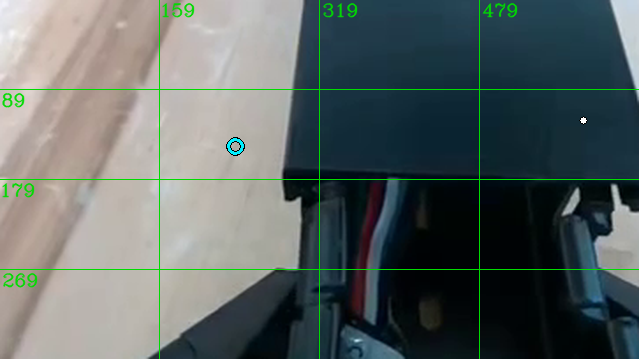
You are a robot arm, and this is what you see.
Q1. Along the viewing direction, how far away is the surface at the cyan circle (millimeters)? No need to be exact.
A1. 135 millimeters

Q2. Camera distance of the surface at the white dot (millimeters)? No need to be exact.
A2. 81 millimeters

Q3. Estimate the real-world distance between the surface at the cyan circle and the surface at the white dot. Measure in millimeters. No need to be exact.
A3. 80 millimeters

